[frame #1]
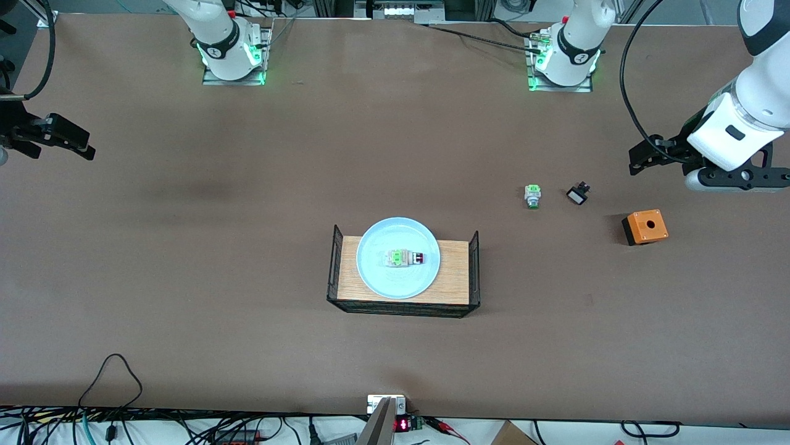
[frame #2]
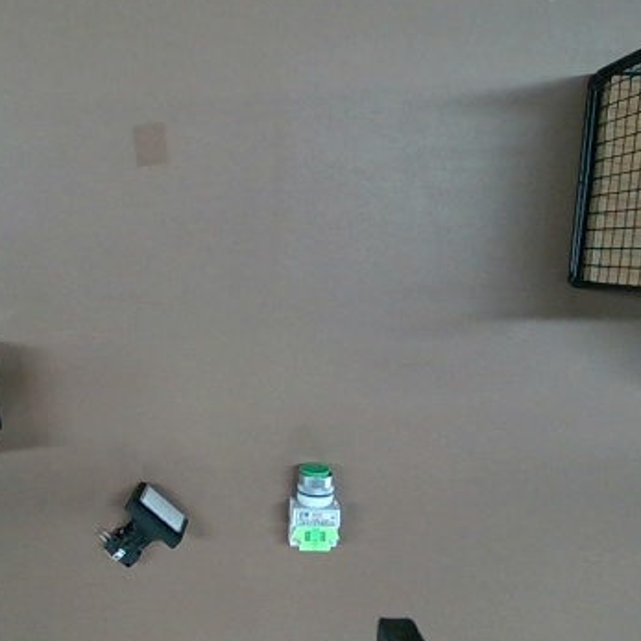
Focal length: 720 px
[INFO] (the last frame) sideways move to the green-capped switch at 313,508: Right: 3 inches.
